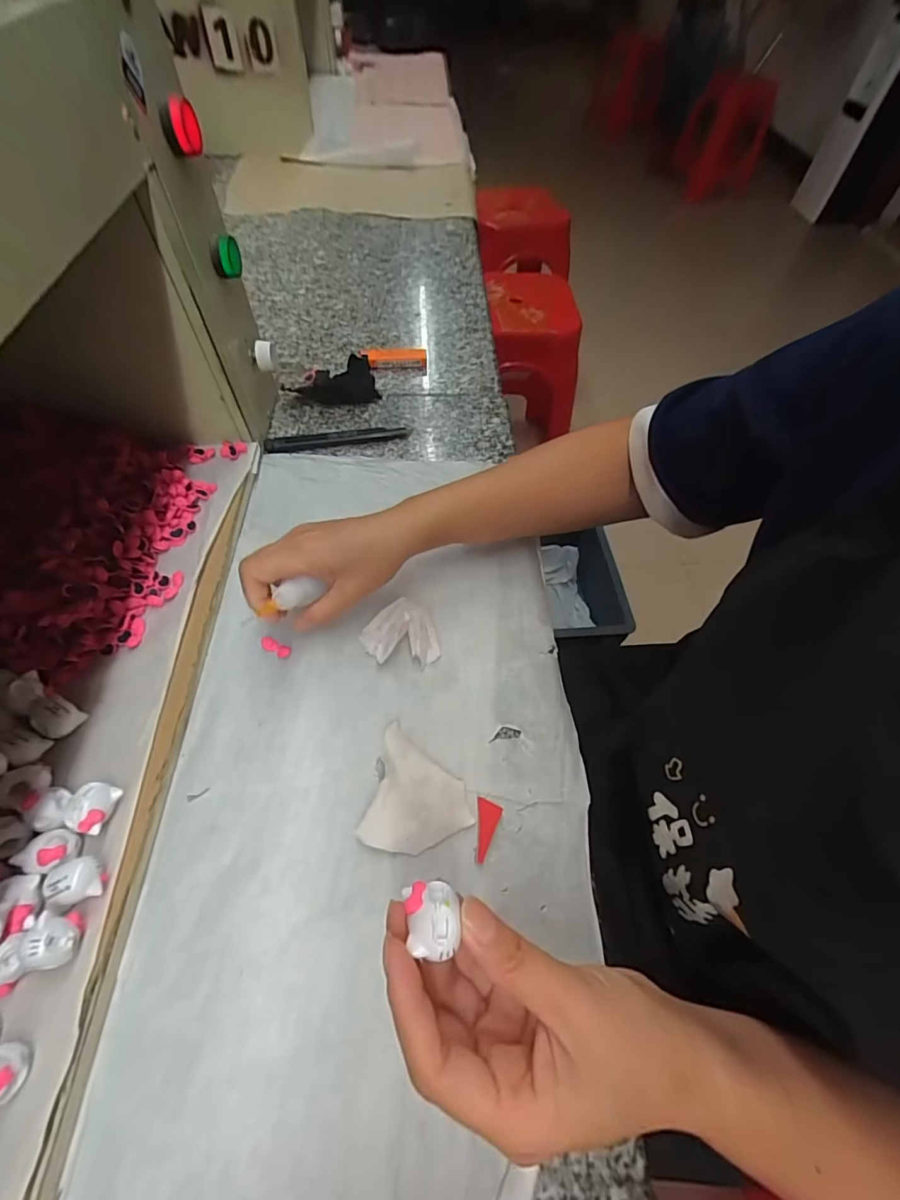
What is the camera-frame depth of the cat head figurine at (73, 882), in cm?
24.6
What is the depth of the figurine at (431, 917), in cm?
18.1
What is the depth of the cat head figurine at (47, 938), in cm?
22.9
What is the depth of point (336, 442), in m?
0.46
